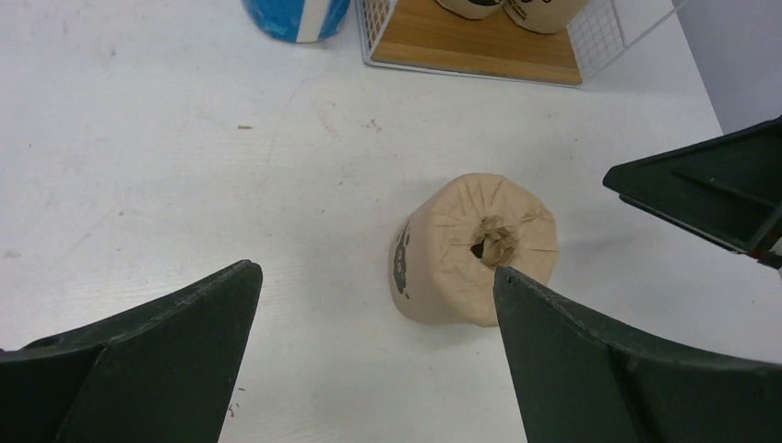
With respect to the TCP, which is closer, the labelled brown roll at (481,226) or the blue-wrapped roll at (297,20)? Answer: The labelled brown roll.
